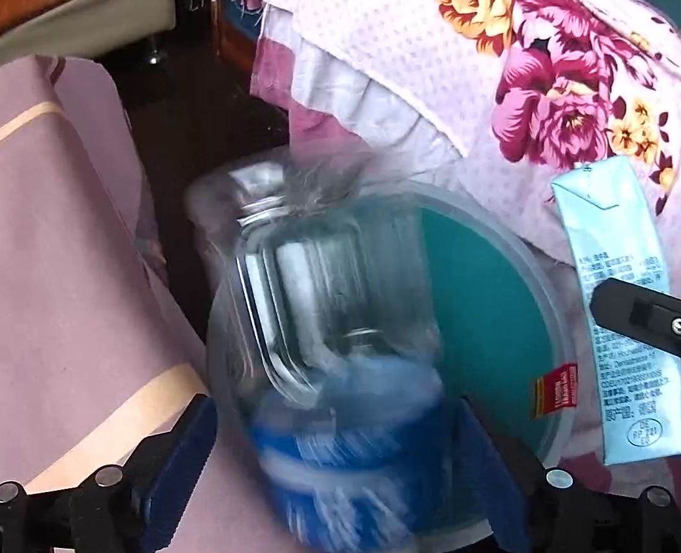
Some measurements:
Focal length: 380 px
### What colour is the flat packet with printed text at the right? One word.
Blue

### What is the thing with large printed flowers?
A floral blanket or quilt

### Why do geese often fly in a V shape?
Flying in a V helps geese save energy by using the lift from the bird ahead.

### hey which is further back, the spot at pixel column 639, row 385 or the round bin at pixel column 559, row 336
round bin

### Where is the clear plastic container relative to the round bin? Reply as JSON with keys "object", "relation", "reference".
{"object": "clear plastic container", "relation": "in", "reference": "round bin"}

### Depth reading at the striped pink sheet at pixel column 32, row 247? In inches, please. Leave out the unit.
5.3

